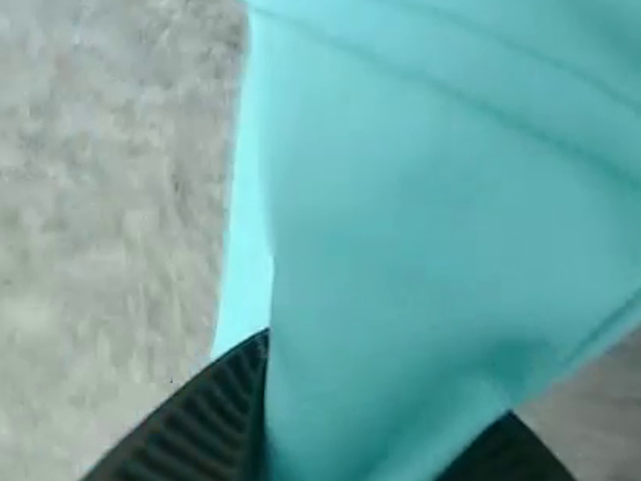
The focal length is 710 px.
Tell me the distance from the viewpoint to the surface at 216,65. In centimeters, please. About 19.5 cm.
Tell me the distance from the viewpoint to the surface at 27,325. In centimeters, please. About 23.3 cm.
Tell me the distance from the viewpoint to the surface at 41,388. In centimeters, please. About 24.1 cm.
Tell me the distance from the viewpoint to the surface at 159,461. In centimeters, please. About 9.7 cm.
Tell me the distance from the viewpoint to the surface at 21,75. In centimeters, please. About 20.4 cm.
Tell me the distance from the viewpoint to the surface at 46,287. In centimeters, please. About 22.7 cm.
